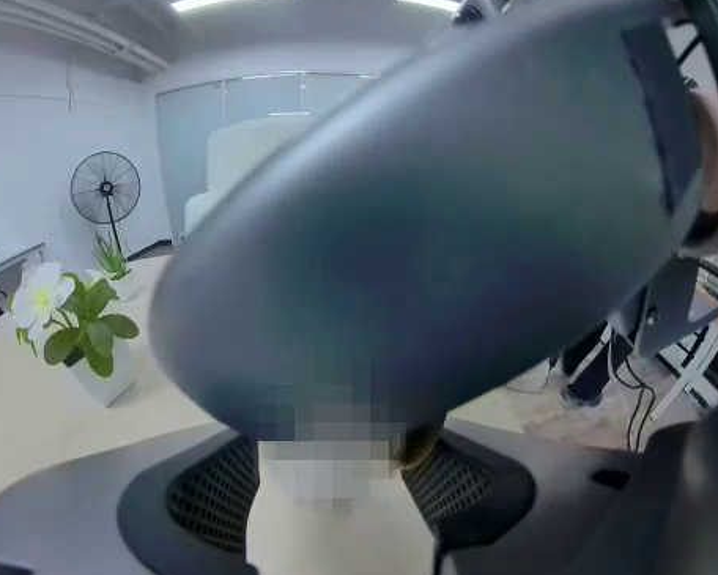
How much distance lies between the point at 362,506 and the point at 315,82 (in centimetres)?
379.2

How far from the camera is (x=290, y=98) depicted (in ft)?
8.54

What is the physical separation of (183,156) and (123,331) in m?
3.83

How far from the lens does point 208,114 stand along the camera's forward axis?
8.076 ft

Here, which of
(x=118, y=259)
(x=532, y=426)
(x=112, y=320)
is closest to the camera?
(x=112, y=320)

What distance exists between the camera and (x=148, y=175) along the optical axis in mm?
2451

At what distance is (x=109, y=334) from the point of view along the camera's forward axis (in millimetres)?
129

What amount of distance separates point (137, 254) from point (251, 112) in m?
2.46

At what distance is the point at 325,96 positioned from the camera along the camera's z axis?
8.760 ft

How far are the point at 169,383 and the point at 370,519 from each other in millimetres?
231

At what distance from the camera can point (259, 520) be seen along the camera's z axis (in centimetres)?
10.7

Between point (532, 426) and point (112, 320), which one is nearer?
point (112, 320)

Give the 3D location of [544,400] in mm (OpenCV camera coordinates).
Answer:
(1063, 615, 1104)

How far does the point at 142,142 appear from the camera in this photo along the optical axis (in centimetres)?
220.4

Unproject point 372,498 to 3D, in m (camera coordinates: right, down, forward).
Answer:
(0.013, 0.146, 0.132)

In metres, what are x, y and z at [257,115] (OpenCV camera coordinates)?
(-1.272, -2.305, 2.612)

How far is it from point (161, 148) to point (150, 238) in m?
1.34

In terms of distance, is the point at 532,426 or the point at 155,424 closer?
the point at 155,424

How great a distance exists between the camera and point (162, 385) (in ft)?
0.62

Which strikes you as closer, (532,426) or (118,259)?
(118,259)

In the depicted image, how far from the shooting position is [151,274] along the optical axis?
41.9 centimetres

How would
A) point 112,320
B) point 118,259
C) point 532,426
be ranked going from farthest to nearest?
point 532,426 > point 118,259 > point 112,320

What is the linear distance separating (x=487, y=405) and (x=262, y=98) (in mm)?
3759
